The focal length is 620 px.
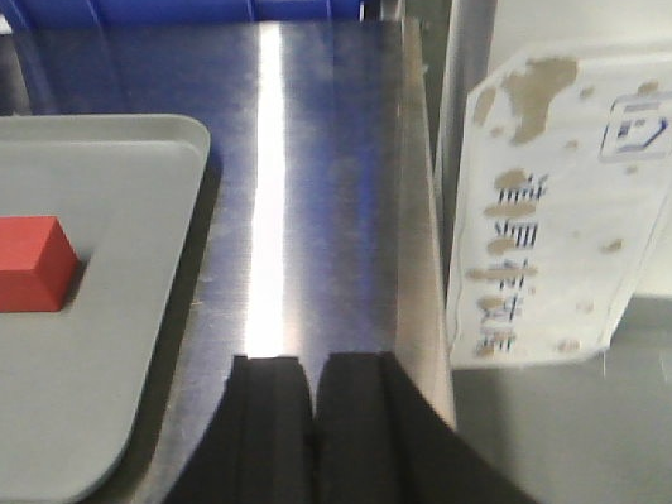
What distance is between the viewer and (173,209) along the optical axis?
36.1 cm

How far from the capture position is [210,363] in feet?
0.962

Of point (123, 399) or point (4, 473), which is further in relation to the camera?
point (123, 399)

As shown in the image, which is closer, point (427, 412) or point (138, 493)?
point (427, 412)

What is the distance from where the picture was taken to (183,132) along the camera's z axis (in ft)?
1.304

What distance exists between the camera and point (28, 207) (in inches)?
14.45

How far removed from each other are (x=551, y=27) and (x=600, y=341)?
2.196ft

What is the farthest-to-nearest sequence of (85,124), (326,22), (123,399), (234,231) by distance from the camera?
(326,22) → (85,124) → (234,231) → (123,399)

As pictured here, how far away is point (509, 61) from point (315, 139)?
43.2 cm

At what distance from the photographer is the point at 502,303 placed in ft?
3.550

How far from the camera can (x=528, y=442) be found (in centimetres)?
112.5

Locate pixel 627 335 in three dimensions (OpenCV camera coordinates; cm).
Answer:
(56.0, 16.0, 124.4)

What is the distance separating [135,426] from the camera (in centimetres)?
27.6

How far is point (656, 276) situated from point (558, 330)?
7.20 inches

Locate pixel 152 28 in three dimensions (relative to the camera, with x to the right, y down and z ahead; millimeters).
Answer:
(-152, -185, 507)

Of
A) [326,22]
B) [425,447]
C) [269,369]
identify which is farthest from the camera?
[326,22]

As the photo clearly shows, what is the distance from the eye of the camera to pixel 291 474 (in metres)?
0.083

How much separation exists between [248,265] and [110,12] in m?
0.304

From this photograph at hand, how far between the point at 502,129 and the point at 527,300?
0.372 metres

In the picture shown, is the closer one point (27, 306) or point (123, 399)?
point (123, 399)

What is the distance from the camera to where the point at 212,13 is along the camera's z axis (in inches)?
19.94

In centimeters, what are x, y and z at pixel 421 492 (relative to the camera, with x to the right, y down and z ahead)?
(1.0, 2.8, 7.6)

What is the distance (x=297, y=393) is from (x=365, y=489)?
2.2 cm
